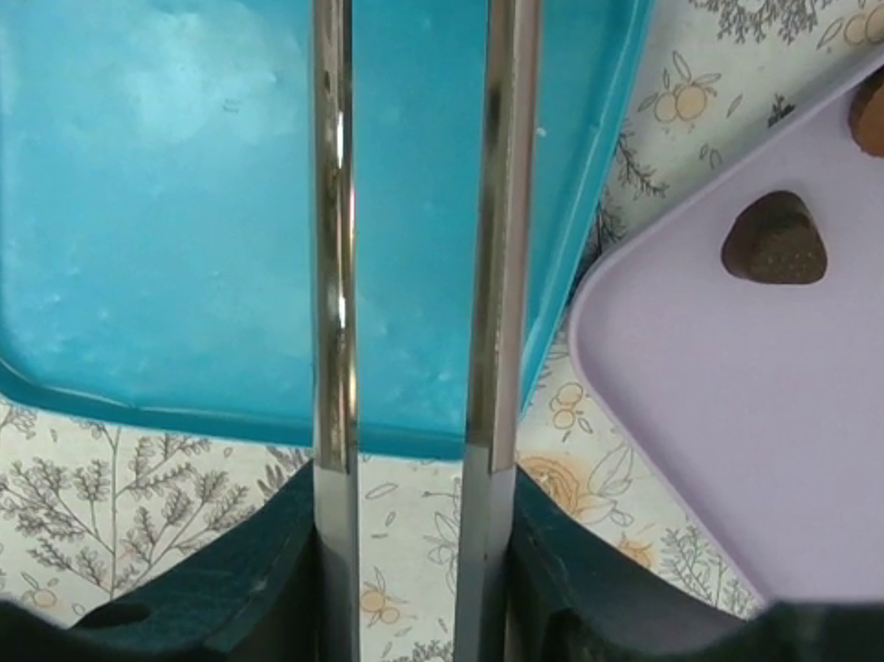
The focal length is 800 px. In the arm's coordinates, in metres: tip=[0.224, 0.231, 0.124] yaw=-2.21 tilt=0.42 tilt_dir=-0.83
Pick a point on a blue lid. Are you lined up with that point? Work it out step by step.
Blue lid: pixel (147, 85)
Where the gripper would land: (387, 261)
Gap right in the picture ≈ -0.067 m
Gap up in the picture ≈ 0.055 m
Picture right, in the arm's axes = (cos(yaw), sin(yaw)) = (cos(-2.21), sin(-2.21)) = (-0.597, -0.803)
Picture up, in the arm's axes = (-sin(yaw), cos(yaw)) = (0.803, -0.597)
Move = gap right · picture right + gap up · picture up = -0.067 · (-0.597, -0.803) + 0.055 · (0.803, -0.597) = (0.084, 0.021) m
Goal = tip + move = (0.224, 0.231) + (0.084, 0.021) = (0.308, 0.252) m
Length of the move = √(0.084² + 0.021²) = 0.087 m
Lined up (within 0.02 m)? 0.087 ≥ 0.02, so no
